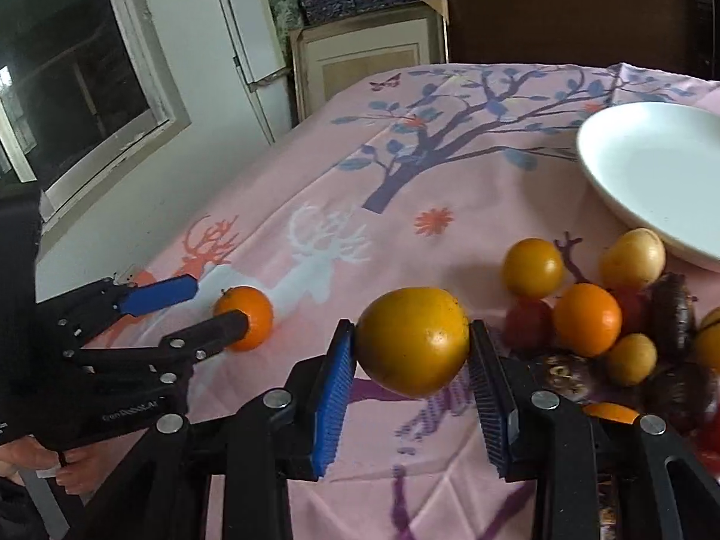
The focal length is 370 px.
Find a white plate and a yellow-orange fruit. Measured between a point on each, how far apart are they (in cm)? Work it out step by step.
White plate: at (702, 189), depth ≈ 25.2 cm
Yellow-orange fruit: at (412, 341), depth ≈ 10.5 cm
Gap across the image ≈ 26.8 cm
Depth gap = 25.2 - 10.5 = 14.7 cm
Distance = √(gap across the image² + depth gap²) = √(26.8² + 14.7²) = 30.6 cm
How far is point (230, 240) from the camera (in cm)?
32.8
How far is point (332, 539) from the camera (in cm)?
12.9
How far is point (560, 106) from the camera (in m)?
0.430
